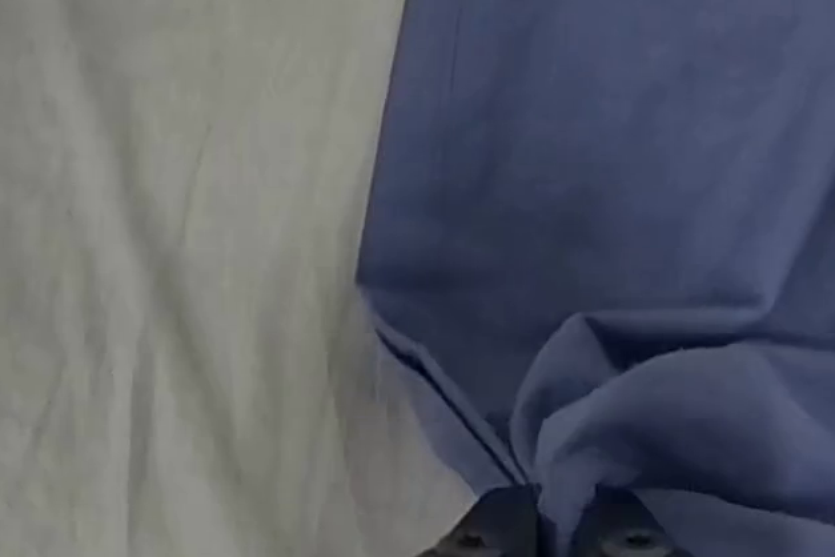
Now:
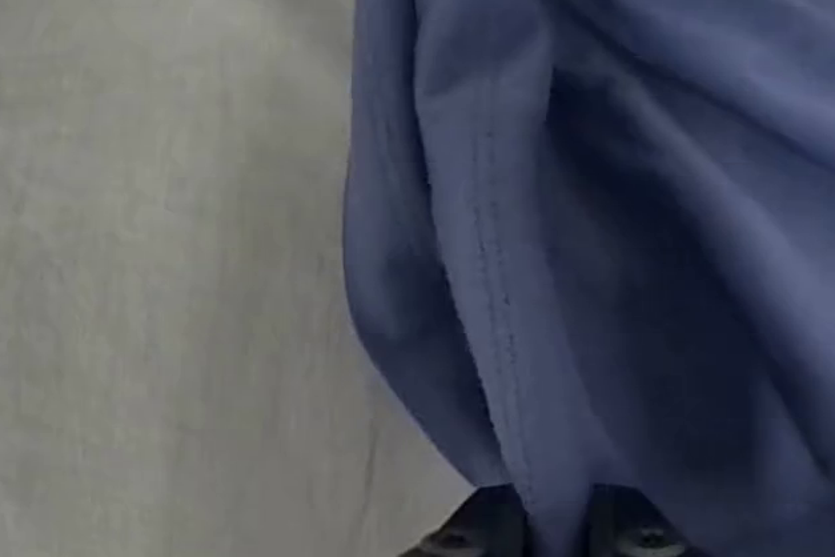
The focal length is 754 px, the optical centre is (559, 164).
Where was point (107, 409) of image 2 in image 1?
out of view
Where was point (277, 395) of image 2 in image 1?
out of view
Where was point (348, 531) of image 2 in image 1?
[464, 11]
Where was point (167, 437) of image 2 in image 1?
out of view
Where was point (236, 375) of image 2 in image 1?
out of view
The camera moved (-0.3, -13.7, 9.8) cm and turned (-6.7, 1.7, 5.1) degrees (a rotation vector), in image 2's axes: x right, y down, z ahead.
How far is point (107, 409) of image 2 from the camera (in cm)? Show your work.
In image 1: out of view, so can't triangulate
Depth by eye: about 12.7 cm
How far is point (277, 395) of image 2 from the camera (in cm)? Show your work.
In image 1: out of view, so can't triangulate
Depth by eye: about 13.1 cm
